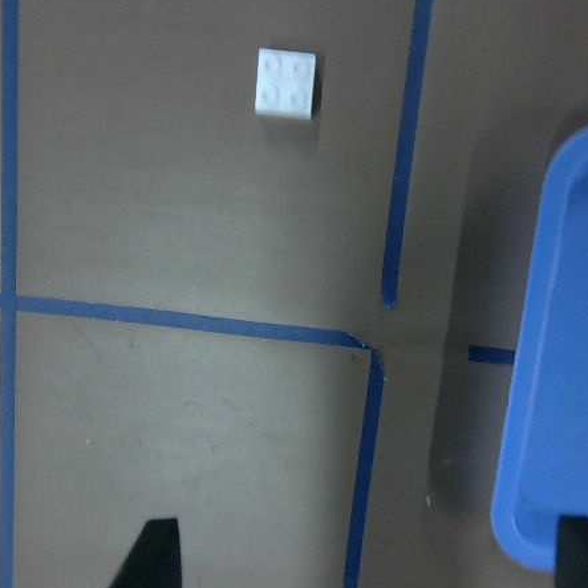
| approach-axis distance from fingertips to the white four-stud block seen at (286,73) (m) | 0.218 |
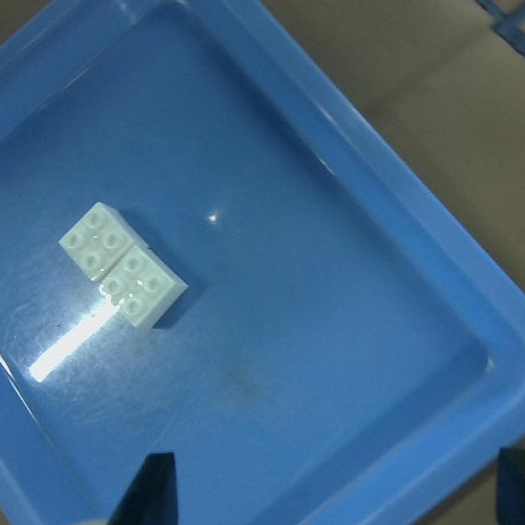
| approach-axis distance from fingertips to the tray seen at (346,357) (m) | 0.122 |
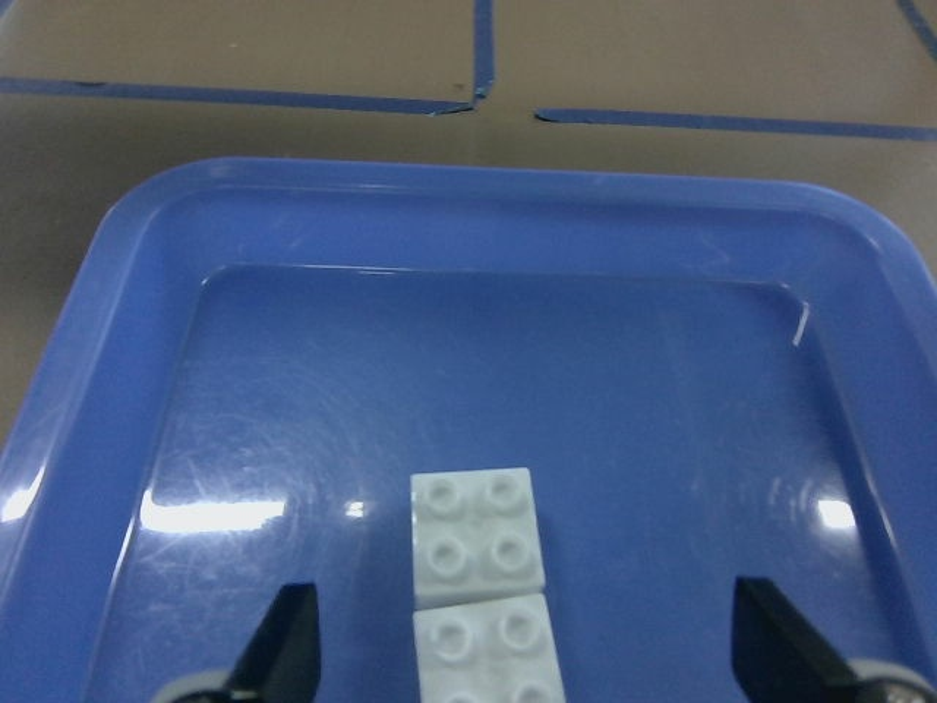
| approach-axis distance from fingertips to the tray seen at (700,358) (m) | 0.076 |
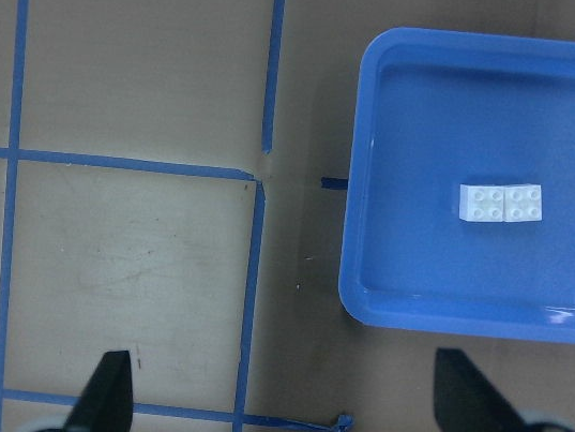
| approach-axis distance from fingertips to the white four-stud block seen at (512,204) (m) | 0.287 |
